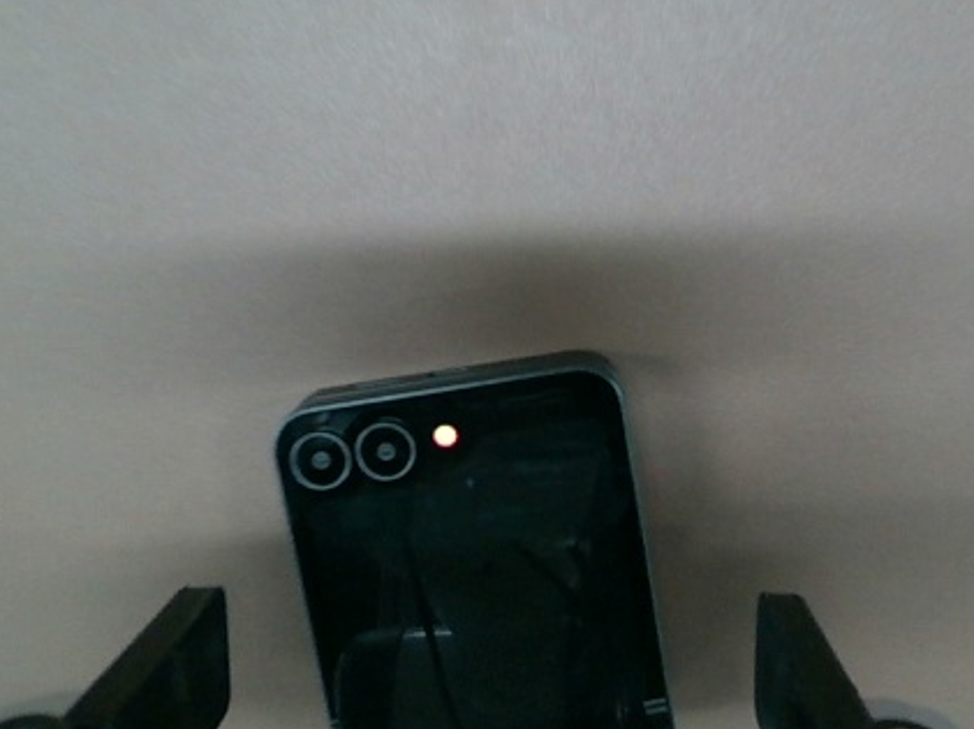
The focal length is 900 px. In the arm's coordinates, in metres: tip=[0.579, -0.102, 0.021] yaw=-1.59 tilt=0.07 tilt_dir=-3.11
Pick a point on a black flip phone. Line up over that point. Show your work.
Black flip phone: pixel (463, 507)
Where the gripper would land: (497, 588)
Offset right in the image: about -0.006 m
Offset up in the image: about 0.017 m
Image right, in the arm's axes = (cos(yaw), sin(yaw)) = (cos(-1.59), sin(-1.59)) = (-0.019, -1.000)
Image up, in the arm's axes = (-sin(yaw), cos(yaw)) = (1.000, -0.019)
Move = offset right * image right + offset up * image up = -0.006 * (-0.019, -1.000) + 0.017 * (1.000, -0.019) = (0.017, 0.006) m
New position = tip + move = (0.579, -0.102) + (0.017, 0.006) = (0.596, -0.096) m
Distance to move = sqrt(0.017^2 + 0.006^2) = 0.018 m
Lined up already (within 0.02 m)? 0.018 < 0.02, so yes
